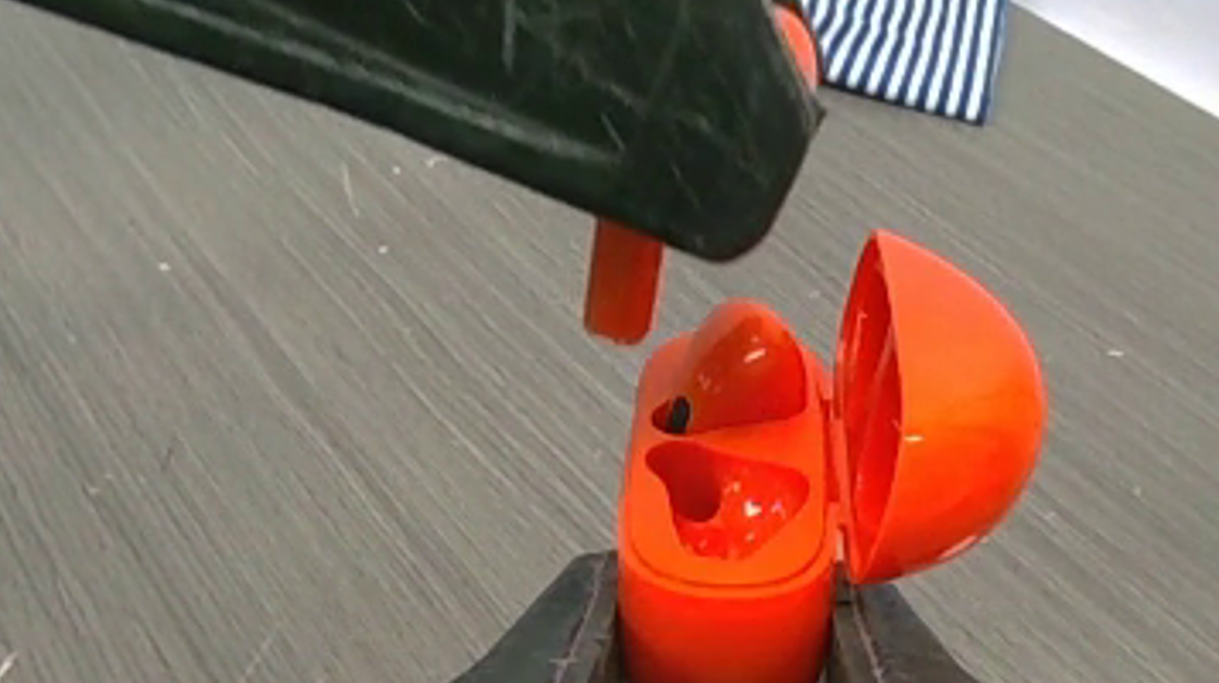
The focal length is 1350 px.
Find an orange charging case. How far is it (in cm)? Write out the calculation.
Location: (780, 466)
Edge pixels: (623, 632), (980, 288)
Span in pixels = √((980 − 623)² + (632 − 288)²) = 496 px
Actual span ≈ 4.8 cm
Depth = focal length × actual span ÷ span in pixels = 1350 × 4.8 ÷ 496 = 13.1 cm
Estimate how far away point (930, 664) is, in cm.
11.0
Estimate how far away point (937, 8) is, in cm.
68.2
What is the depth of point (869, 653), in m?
0.111
